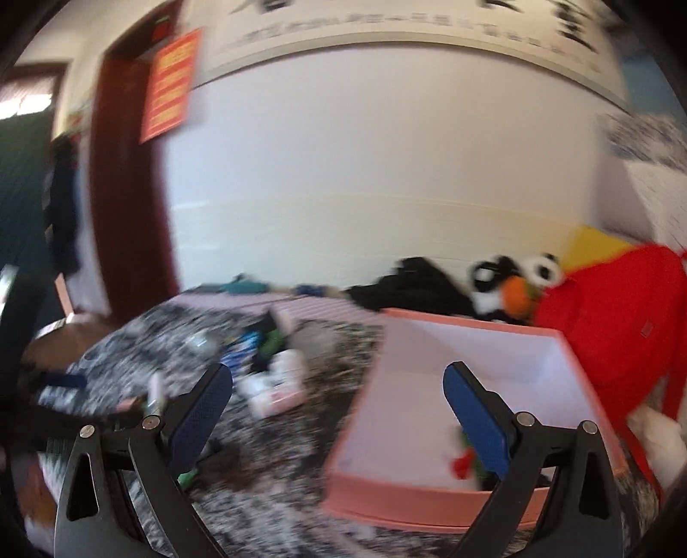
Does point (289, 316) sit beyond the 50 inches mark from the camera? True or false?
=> False
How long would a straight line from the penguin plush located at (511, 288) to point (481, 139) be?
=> 17.6 inches
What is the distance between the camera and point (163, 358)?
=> 19.2 inches
